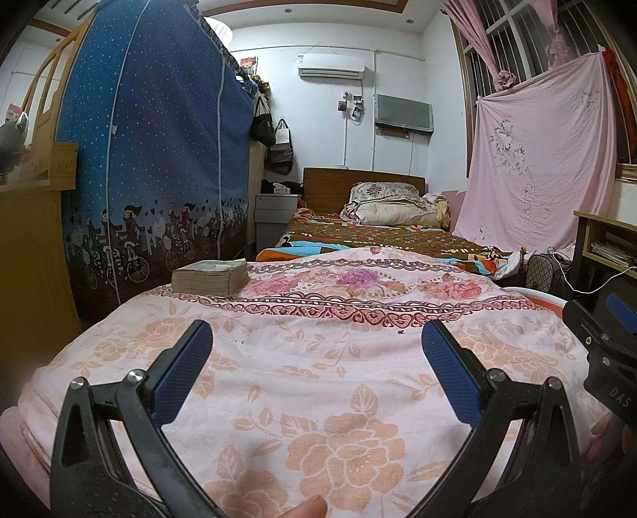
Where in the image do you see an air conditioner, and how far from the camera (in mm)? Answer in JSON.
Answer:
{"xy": [331, 66], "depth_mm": 2257}

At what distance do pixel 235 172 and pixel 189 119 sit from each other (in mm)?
688

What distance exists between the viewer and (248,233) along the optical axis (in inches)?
82.01

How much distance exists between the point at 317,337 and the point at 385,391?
92 millimetres

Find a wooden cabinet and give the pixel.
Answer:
(24, 223)

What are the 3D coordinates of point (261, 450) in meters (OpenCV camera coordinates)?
(-0.027, 0.102, 0.095)

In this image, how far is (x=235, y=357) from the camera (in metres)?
0.181

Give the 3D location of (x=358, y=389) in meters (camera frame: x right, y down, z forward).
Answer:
(0.030, 0.092, 0.147)

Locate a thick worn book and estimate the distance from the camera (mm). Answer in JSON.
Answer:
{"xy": [211, 276], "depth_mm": 309}

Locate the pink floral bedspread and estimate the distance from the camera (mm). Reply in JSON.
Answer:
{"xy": [319, 379], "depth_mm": 166}

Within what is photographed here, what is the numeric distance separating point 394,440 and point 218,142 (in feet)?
4.816

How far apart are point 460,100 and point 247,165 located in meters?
2.113

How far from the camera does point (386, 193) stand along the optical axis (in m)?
2.267

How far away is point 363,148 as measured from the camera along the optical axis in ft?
8.662

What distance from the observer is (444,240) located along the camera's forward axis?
4.987ft

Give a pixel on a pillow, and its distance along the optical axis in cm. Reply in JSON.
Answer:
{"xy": [384, 206], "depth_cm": 218.8}

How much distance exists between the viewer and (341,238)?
1429 millimetres

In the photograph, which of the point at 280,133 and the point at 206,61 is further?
the point at 280,133

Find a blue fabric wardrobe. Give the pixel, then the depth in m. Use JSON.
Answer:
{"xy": [155, 152], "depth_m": 0.707}

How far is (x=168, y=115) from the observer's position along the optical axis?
72.6cm

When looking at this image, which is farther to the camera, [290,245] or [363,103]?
[363,103]

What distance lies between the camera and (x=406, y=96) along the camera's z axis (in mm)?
2445

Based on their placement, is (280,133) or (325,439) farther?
(280,133)
